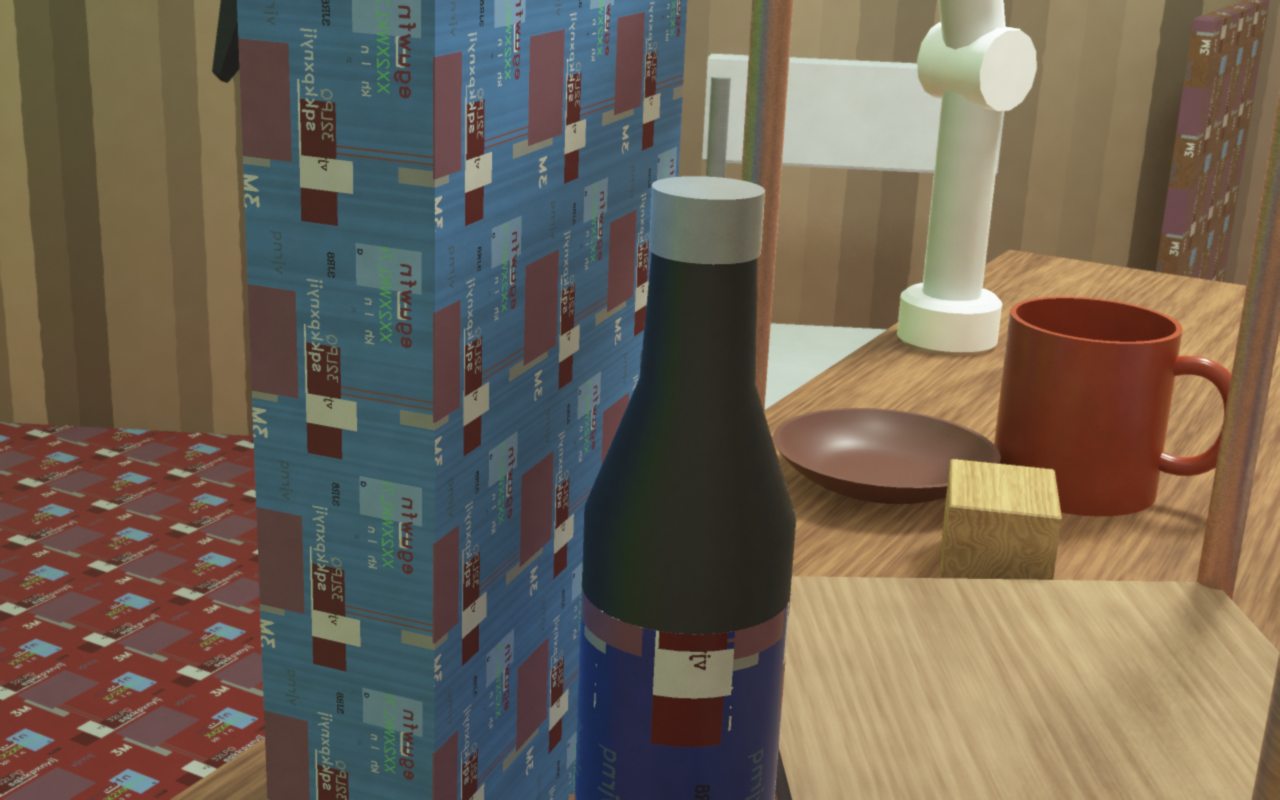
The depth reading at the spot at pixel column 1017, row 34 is 102.8 cm.
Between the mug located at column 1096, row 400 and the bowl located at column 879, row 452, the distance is 13.0 cm.
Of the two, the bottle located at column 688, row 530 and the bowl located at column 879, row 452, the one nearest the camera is the bottle.
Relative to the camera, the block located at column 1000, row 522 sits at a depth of 72.2 cm.
